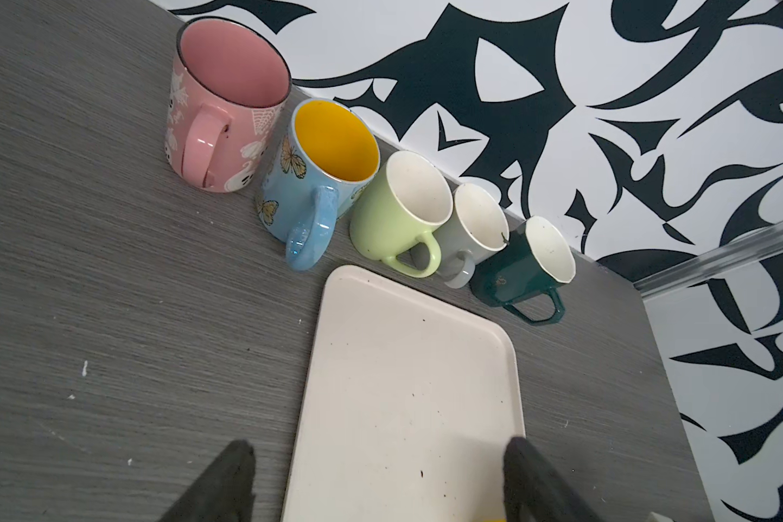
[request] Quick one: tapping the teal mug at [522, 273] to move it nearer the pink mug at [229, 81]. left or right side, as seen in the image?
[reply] Right
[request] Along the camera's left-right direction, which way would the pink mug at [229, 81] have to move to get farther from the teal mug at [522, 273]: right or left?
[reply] Left
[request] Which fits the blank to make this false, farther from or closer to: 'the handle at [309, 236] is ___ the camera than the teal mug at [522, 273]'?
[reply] Farther from
